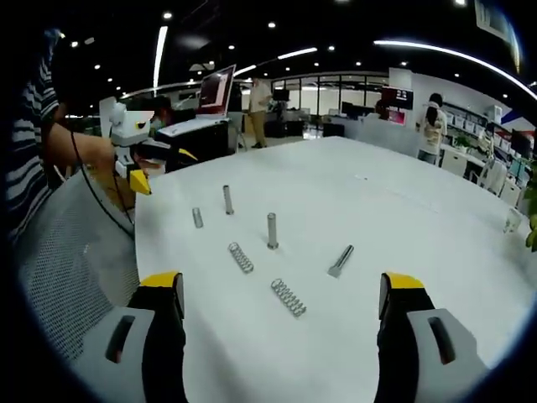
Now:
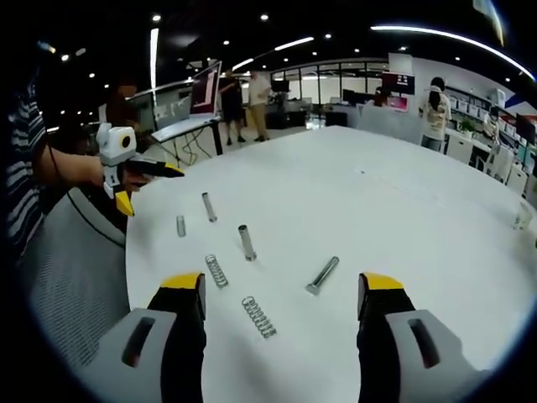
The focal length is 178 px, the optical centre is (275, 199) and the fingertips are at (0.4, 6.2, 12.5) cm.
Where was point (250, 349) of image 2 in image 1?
[282, 327]
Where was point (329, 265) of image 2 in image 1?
[346, 252]
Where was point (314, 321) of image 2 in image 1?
[337, 299]
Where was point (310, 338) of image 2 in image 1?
[336, 314]
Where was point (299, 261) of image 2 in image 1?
[319, 249]
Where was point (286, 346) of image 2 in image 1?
[314, 322]
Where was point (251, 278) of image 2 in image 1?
[276, 264]
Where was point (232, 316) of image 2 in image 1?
[261, 298]
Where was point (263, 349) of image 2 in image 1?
[294, 326]
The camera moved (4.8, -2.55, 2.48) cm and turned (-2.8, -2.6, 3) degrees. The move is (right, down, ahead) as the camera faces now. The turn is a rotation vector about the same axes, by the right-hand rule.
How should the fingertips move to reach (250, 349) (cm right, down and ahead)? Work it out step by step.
Match in image 1: (282, 327)
Lens distortion: too large to triangulate
Depth ≈ 13.3 cm
Right of the camera ≈ -2.6 cm
Down from the camera ≈ 15.4 cm
From the fingertips = (right, down, depth) - fingertips = (-2.6, 15.4, 13.3) - (0.4, 6.2, 12.5) = (-3.0, 9.2, 0.8) cm
Is that point where the fingertips would close? no
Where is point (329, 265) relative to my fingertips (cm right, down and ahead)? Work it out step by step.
Match in image 1: (346, 252)
Lens distortion: too large to triangulate
Depth ≈ 21.4 cm
Right of the camera ≈ 7.1 cm
Down from the camera ≈ 8.6 cm
From the fingertips = (right, down, depth) - fingertips = (7.1, 8.6, 21.4) - (0.4, 6.2, 12.5) = (6.7, 2.4, 8.9) cm
Is that point where the fingertips would close? no
